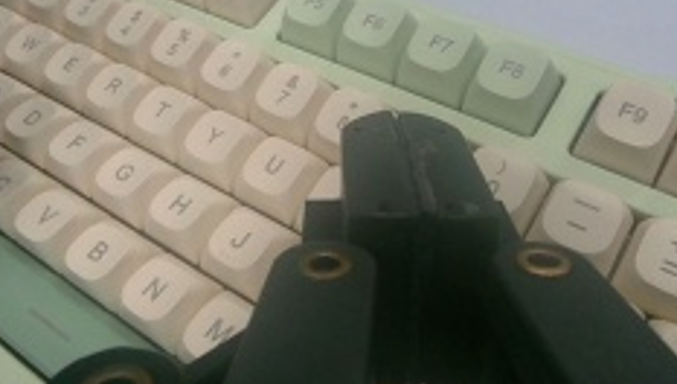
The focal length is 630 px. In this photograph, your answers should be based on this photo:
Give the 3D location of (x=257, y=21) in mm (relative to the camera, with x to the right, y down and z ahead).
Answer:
(-23, -49, 180)

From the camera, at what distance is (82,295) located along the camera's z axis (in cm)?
14.6

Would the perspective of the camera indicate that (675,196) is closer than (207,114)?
Yes

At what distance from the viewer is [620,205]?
0.125 m

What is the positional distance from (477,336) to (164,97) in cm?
11.4

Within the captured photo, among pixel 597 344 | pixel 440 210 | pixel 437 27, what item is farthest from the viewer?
pixel 437 27

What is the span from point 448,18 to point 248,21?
2.26 inches

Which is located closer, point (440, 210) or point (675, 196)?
point (440, 210)

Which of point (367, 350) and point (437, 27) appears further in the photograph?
point (437, 27)

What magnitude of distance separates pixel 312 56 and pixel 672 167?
9.2cm

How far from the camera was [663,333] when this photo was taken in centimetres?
11.5

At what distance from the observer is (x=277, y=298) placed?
6.9 centimetres

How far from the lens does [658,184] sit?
0.435 feet

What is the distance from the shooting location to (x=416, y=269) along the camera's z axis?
8.1 cm

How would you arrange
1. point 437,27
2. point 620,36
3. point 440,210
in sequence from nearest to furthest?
point 440,210 < point 437,27 < point 620,36

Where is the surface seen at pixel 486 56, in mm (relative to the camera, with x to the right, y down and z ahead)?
(35, -32, 146)

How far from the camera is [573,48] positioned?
196mm

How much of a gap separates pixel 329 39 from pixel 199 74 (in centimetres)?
3.6

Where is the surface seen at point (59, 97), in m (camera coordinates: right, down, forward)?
(-0.079, -0.027, 0.179)

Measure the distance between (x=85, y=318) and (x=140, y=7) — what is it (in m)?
0.092

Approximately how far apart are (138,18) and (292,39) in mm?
46

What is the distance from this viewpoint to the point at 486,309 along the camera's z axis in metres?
0.076

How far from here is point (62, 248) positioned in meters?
0.148
